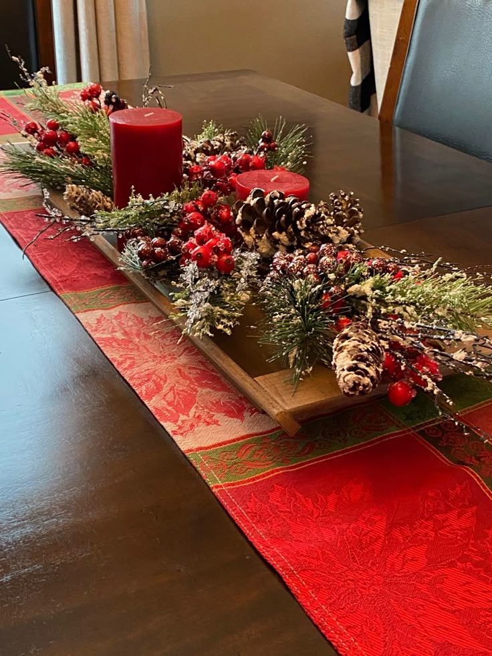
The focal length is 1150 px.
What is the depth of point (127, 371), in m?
1.176
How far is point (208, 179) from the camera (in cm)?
140.0
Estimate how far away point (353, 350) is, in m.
1.044
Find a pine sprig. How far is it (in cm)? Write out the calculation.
Position in the image: (296, 324)
Endpoints: (283, 276), (309, 371)
Apparent size = √((309 - 283)² + (371 - 276)²) = 98 px
Real size ≈ 9.6 cm
Depth = focal length · real size / apparent size = 1150 · 9.6 / 98 = 112.7 cm
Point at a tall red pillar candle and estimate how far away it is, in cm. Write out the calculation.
Position in the image: (146, 151)
Endpoints: (126, 206), (152, 107)
Apparent size = √((152 - 126)² + (206 - 107)²) = 102 px
Real size ≈ 11.8 cm
Depth = focal length · real size / apparent size = 1150 · 11.8 / 102 = 133.0 cm
